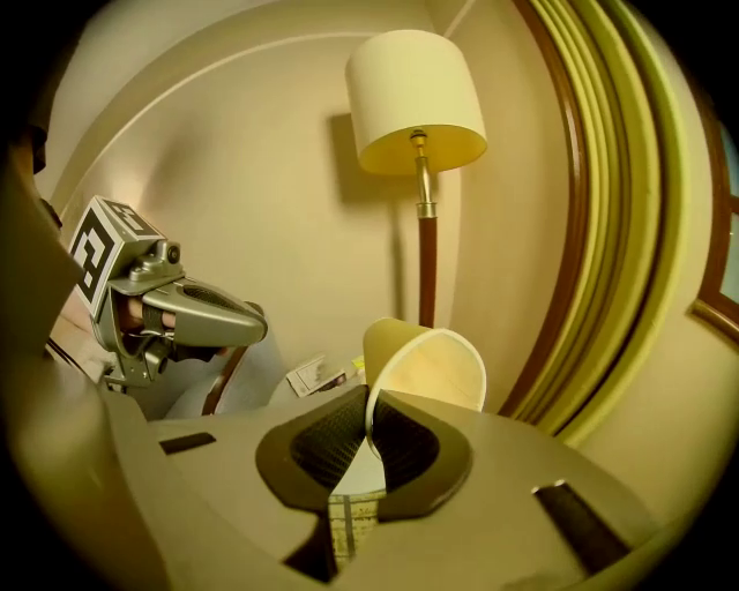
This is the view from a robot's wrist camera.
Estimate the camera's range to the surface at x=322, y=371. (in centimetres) 55cm
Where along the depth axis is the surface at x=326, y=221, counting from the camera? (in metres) 0.72m
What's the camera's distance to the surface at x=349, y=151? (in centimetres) 61cm
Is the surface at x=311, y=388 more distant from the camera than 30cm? yes
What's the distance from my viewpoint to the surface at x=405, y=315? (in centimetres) 98cm
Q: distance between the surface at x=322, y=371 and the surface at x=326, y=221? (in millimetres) 621mm
